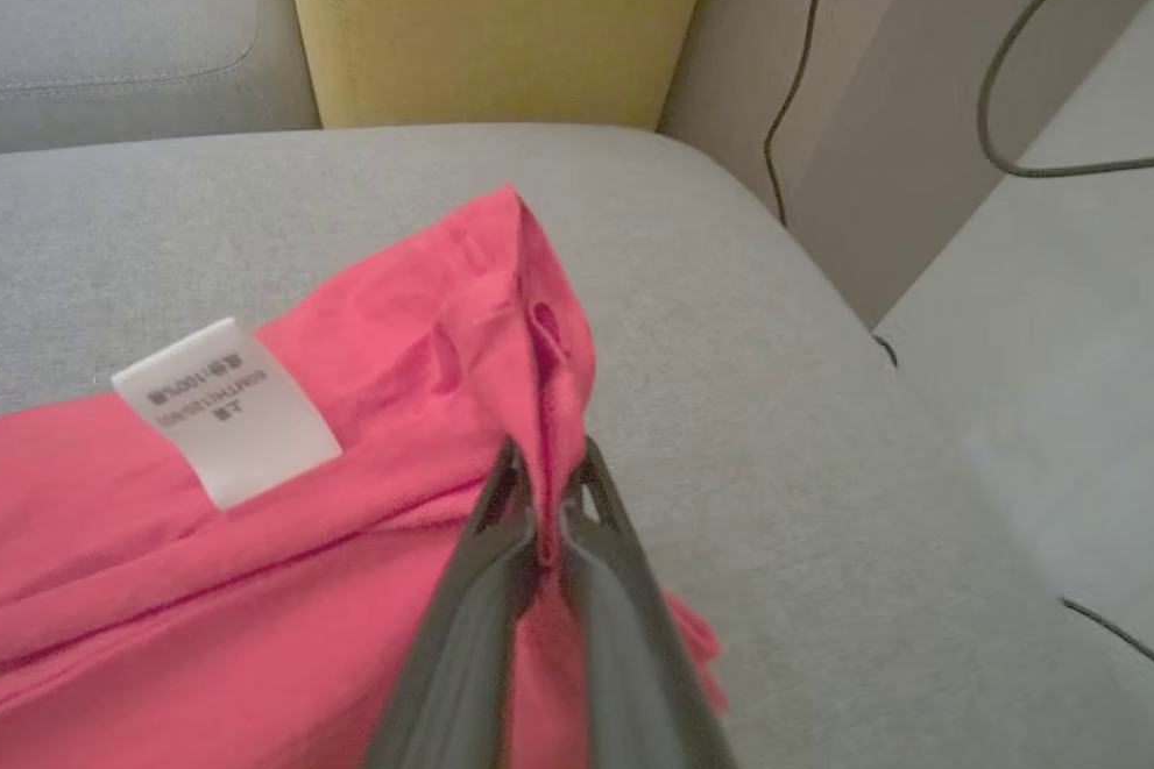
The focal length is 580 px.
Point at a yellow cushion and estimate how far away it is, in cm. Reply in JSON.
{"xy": [482, 27], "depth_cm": 41.6}
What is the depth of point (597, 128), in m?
0.39
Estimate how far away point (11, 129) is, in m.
0.40
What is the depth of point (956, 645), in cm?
21.1
